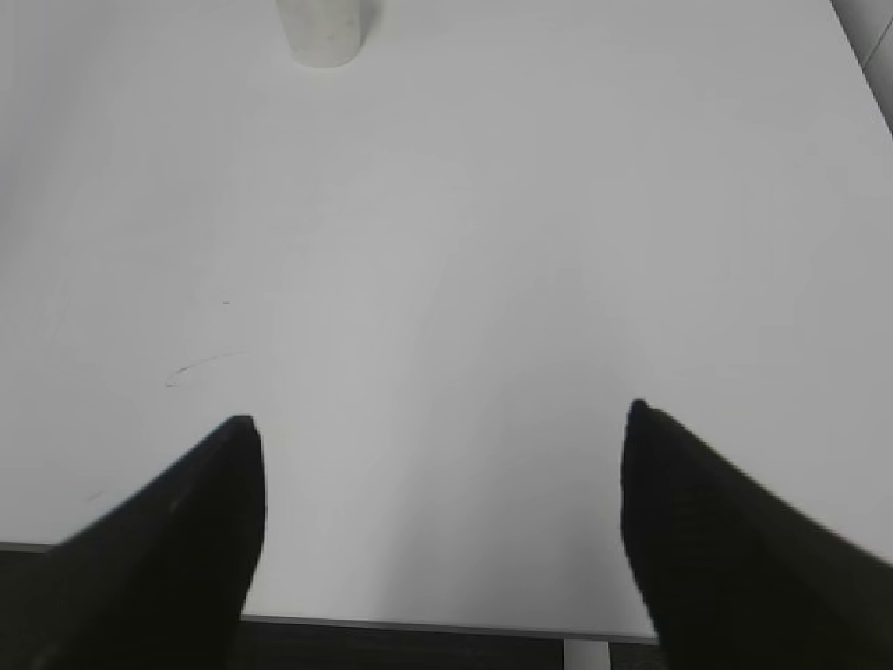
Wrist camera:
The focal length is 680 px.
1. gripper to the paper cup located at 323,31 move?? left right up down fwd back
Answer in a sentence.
Head 7.7 centimeters left, 5.1 centimeters up and 43.1 centimeters forward.
